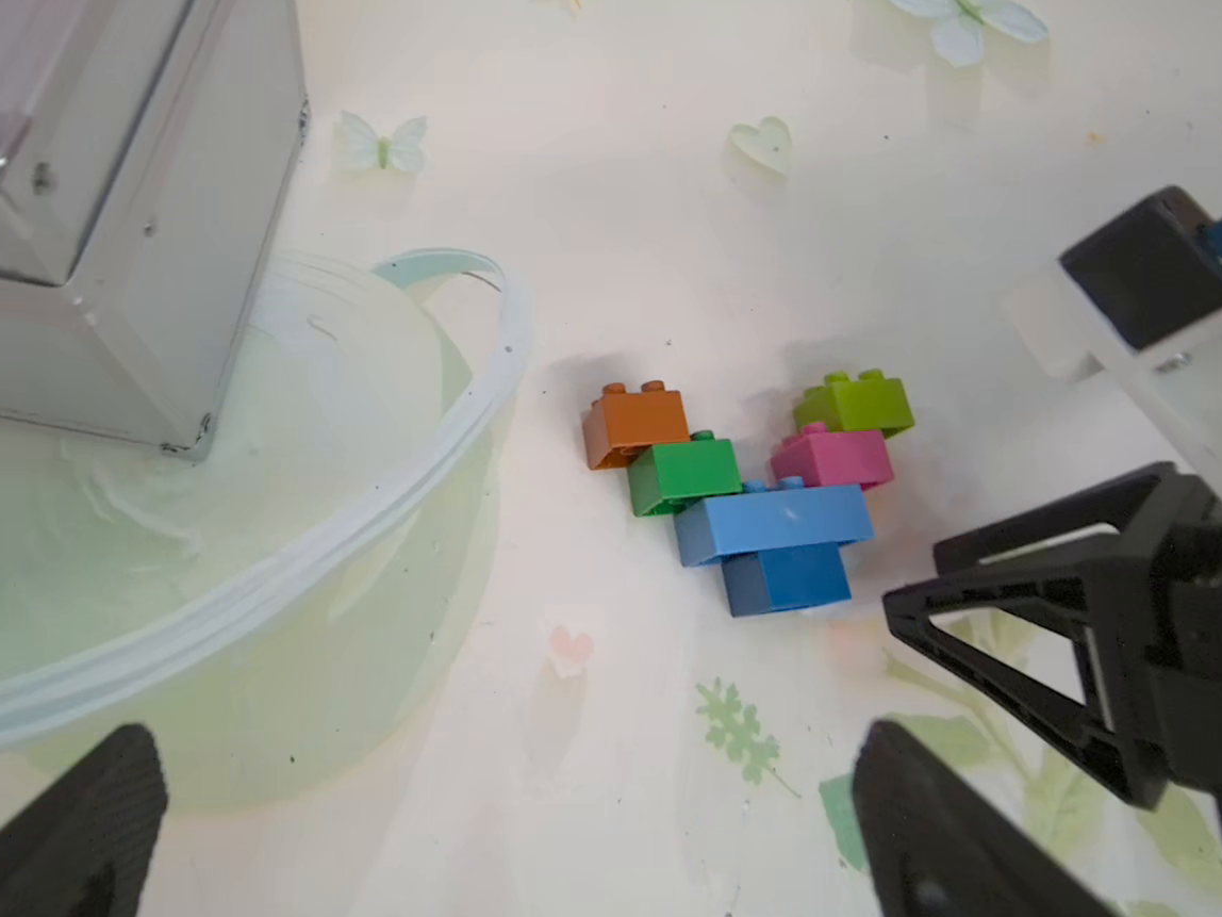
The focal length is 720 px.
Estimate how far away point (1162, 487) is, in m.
0.215
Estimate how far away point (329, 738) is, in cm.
24.5
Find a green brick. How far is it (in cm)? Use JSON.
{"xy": [852, 402], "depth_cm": 29.8}
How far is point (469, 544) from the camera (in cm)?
27.7
